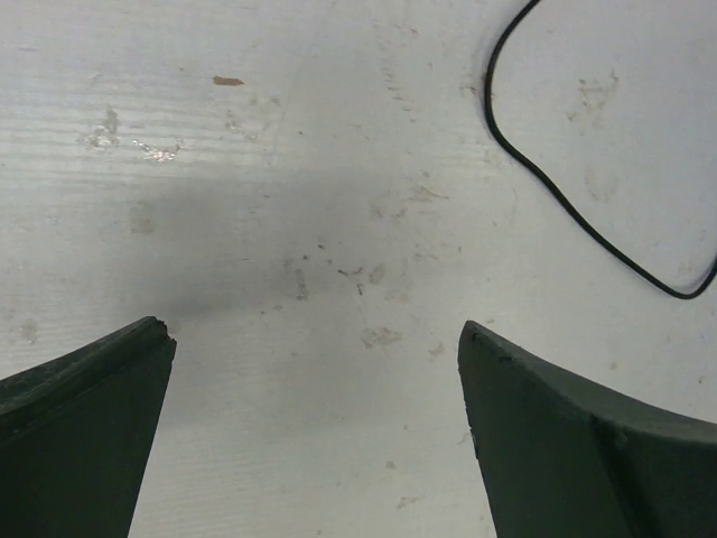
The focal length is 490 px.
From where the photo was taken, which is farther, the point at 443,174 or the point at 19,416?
the point at 443,174

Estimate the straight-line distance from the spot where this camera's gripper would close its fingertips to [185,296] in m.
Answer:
0.090

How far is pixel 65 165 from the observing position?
18.9 centimetres

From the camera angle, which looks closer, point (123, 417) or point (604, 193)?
point (123, 417)

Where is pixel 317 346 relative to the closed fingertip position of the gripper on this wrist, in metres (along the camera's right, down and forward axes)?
(-0.005, 0.020, 0.090)

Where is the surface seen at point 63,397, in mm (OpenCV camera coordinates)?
(-55, 24, 87)

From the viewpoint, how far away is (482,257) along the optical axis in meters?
0.261

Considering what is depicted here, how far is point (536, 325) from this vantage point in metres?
0.280

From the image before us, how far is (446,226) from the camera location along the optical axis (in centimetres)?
25.1

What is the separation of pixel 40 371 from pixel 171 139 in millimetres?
132

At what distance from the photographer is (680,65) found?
284 mm

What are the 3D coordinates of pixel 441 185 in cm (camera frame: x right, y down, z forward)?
(4.1, -4.2, 24.7)

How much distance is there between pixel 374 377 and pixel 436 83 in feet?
0.488

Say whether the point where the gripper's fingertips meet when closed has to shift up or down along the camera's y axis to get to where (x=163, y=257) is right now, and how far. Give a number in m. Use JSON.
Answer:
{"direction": "up", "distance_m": 0.024}

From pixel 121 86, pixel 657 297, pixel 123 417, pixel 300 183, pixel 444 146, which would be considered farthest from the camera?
pixel 657 297

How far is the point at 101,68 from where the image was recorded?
0.615 feet

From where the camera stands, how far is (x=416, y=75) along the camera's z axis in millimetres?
233

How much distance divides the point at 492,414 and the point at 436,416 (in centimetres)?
15.7

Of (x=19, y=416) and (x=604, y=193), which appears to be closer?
(x=19, y=416)

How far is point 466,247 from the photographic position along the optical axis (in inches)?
10.13

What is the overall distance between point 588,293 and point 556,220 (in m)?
0.050

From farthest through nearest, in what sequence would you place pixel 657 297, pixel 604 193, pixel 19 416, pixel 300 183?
pixel 657 297 → pixel 604 193 → pixel 300 183 → pixel 19 416

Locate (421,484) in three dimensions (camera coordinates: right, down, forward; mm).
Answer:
(35, 121, 273)

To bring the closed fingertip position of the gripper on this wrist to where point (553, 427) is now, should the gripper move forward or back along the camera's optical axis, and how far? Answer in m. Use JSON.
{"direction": "back", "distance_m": 0.062}

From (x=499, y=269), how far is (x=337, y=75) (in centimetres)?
13.1

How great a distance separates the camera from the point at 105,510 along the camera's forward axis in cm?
10.3
